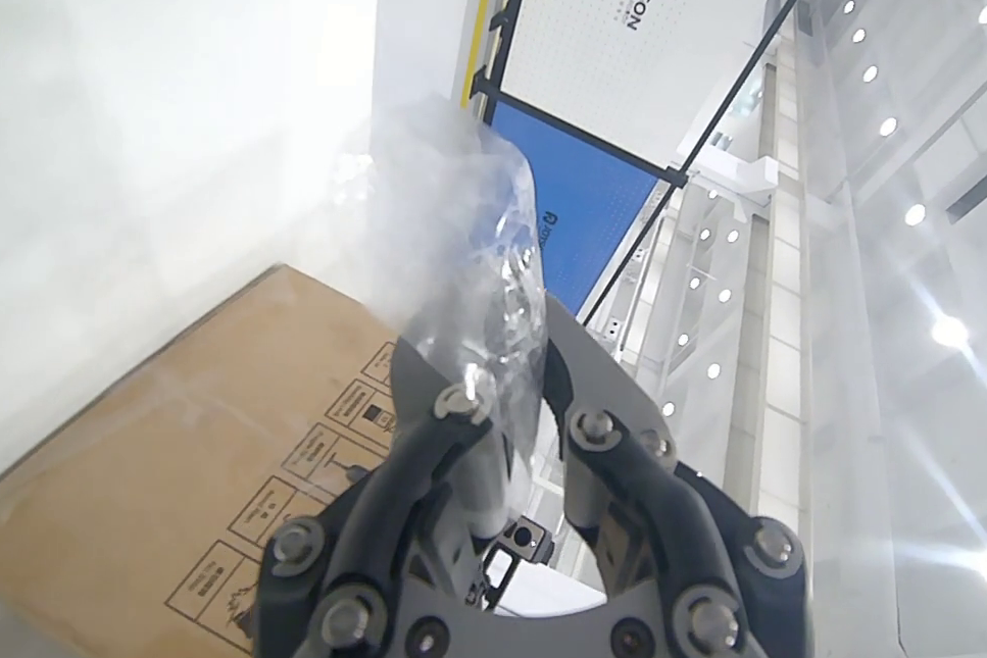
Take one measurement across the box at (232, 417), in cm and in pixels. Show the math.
Actual span ~ 23.0 cm
Edges: (76, 652), (321, 285)
Span in the image = sqrt((321 - 76)**2 + (652 - 285)**2) = 441 px
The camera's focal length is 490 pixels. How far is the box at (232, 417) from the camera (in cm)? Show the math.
Depth = focal length * actual span / span in the image = 490 * 23.0 / 441 = 25.6 cm
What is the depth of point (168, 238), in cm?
25.5
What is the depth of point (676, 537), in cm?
7.1
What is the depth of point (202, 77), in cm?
22.8
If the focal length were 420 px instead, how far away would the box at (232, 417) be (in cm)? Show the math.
Depth = focal length * actual span / span in the image = 420 * 23.0 / 441 = 21.9 cm
